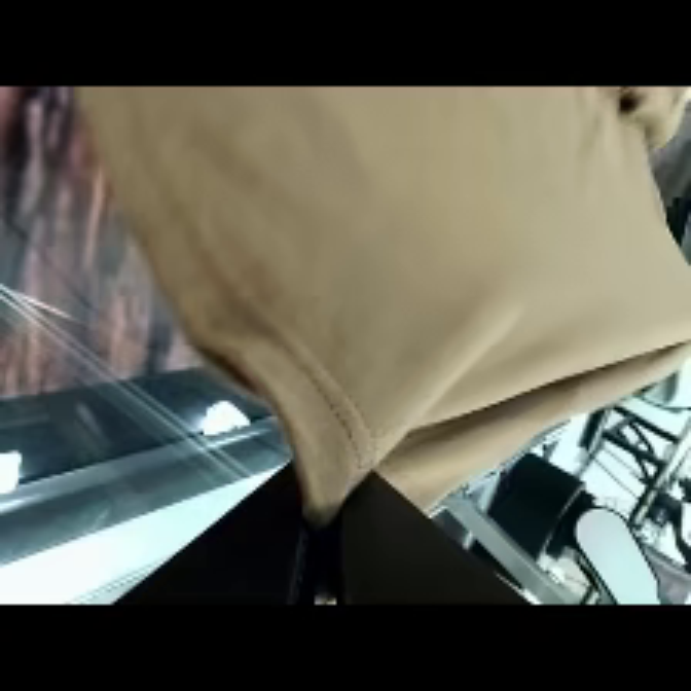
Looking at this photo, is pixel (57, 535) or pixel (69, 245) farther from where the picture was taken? pixel (57, 535)
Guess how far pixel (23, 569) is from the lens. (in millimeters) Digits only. 317
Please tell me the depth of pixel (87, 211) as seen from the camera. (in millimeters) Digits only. 257
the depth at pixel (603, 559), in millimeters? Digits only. 745
